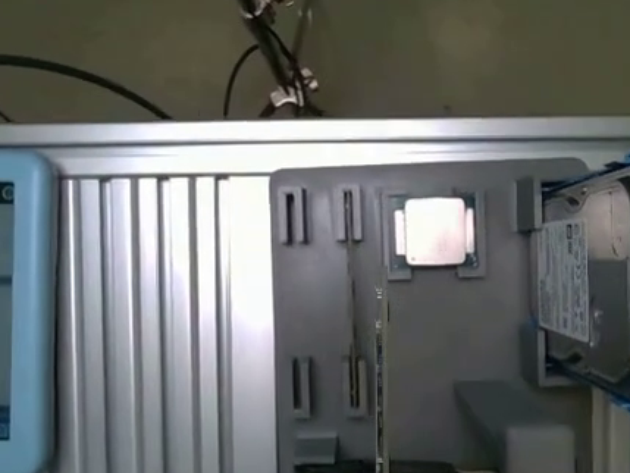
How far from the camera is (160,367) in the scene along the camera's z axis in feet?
1.280

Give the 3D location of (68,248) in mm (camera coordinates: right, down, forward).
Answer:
(-167, 9, 398)

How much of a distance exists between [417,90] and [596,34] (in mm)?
401

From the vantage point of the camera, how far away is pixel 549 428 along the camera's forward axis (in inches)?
9.32

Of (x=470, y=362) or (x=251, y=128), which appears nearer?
(x=470, y=362)

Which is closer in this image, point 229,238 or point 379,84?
point 229,238

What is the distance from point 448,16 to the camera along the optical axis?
1.254 meters

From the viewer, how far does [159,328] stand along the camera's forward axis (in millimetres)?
392

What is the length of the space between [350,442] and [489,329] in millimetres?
118

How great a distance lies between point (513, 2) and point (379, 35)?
29.4cm

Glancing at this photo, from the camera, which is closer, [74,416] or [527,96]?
[74,416]

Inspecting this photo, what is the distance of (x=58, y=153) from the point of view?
0.409 metres

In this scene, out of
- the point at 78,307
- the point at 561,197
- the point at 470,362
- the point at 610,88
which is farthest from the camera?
the point at 610,88

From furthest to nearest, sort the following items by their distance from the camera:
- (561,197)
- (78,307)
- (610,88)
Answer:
(610,88)
(78,307)
(561,197)

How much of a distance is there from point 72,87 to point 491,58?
89.9 centimetres

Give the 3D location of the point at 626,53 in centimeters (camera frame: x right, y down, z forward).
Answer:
(66.3, -38.9, 122.5)

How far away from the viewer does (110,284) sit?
396 mm

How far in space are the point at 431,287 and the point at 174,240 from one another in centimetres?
17.5

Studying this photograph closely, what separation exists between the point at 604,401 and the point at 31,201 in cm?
39.3

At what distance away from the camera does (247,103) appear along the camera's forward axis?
4.113 feet

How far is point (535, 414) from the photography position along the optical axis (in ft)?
0.857

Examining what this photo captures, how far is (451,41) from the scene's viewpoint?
125.0 cm

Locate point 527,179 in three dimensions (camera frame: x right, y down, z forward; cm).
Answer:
(12.8, -3.4, 34.4)
